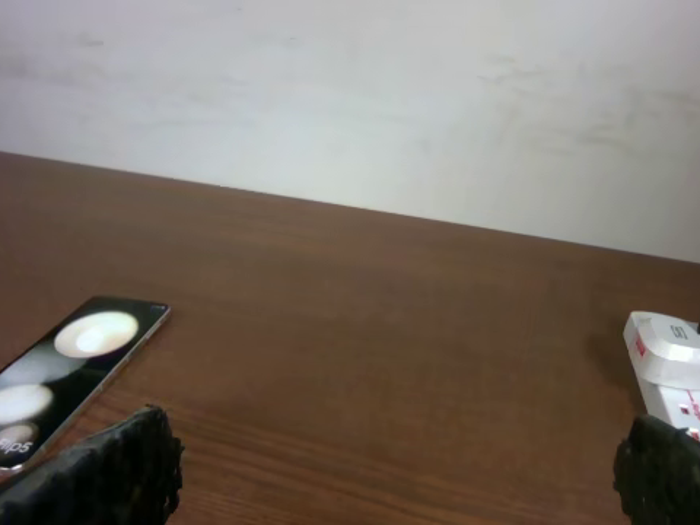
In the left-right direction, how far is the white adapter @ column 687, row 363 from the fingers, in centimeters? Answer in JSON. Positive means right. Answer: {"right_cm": 19.8}
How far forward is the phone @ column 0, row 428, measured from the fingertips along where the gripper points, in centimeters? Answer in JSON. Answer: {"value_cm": 14.2}
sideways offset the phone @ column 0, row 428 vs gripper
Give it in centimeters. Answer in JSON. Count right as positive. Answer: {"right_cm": -24.4}
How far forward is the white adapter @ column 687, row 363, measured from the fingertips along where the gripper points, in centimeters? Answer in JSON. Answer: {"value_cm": 19.9}
